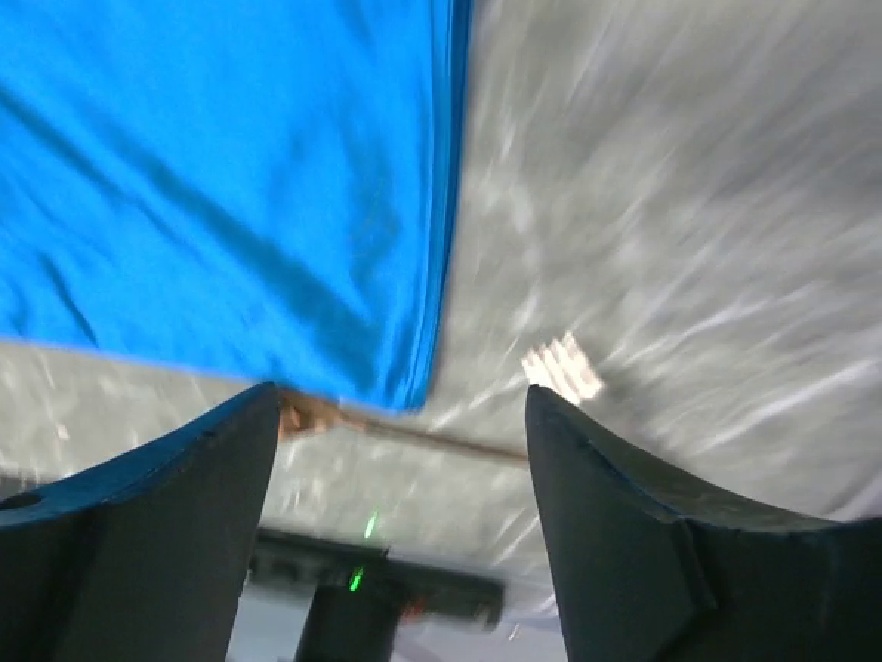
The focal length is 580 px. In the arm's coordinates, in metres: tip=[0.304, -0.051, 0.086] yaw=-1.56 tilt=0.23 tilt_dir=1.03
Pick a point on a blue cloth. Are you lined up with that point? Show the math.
Blue cloth: at (196, 171)
Going straight down, the gripper lands at: (449, 233)
Error right in the image ≈ -0.092 m
Error up in the image ≈ 0.015 m
Image right, in the arm's axes = (cos(yaw), sin(yaw)) = (cos(-1.56), sin(-1.56)) = (0.011, -1.000)
Image up, in the arm's axes = (-sin(yaw), cos(yaw)) = (1.000, 0.011)
Move = error right · image right + error up · image up = -0.092 · (0.011, -1.000) + 0.015 · (1.000, 0.011) = (0.014, 0.092) m
Goal = tip + move = (0.304, -0.051) + (0.014, 0.092) = (0.318, 0.041) m
Length of the move = √(0.014² + 0.092²) = 0.093 m
Lined up (within 0.02 m)? 0.093 ≥ 0.02, so no
